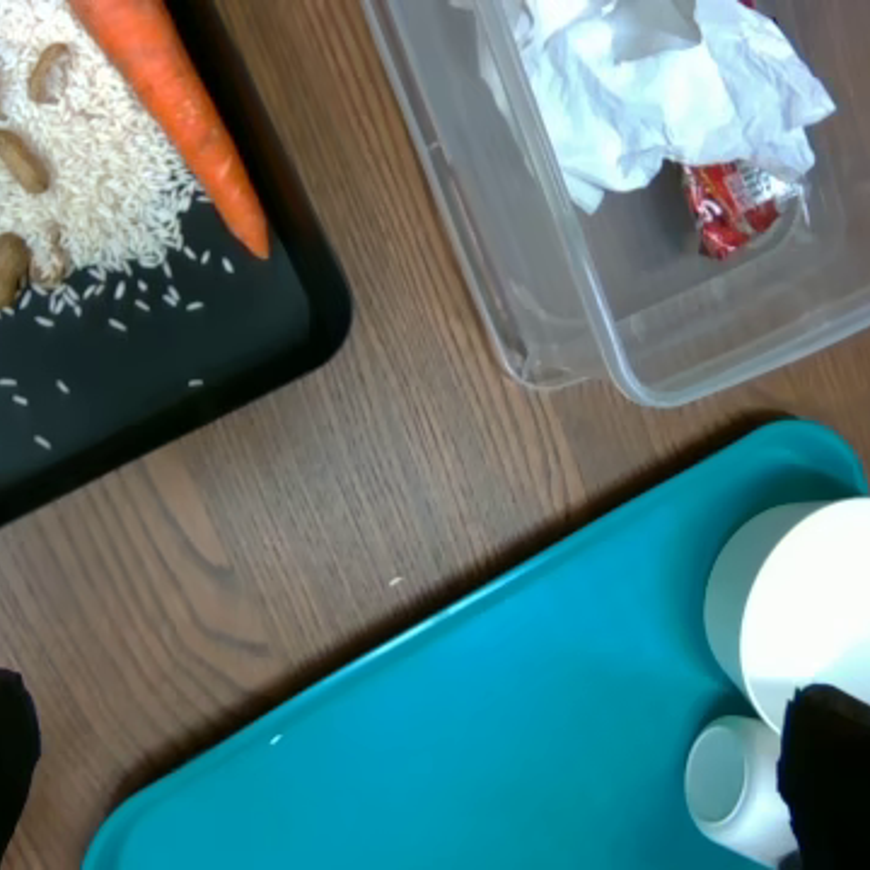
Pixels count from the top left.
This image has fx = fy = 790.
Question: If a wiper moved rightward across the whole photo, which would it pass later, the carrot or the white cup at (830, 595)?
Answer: The white cup

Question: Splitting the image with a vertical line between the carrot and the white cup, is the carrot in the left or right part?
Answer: Left

